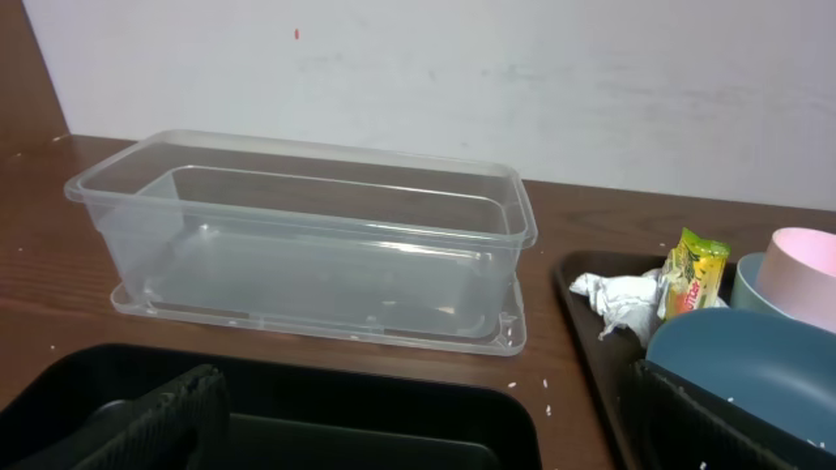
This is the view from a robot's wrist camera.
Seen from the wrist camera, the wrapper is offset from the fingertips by 225 millimetres right.
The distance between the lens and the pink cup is 301 millimetres.
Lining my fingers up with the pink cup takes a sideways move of 276 millimetres right.
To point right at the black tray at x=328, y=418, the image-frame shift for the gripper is down.
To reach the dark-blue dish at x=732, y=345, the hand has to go right.
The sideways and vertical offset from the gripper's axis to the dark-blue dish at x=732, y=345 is 231 millimetres right and 137 millimetres down.
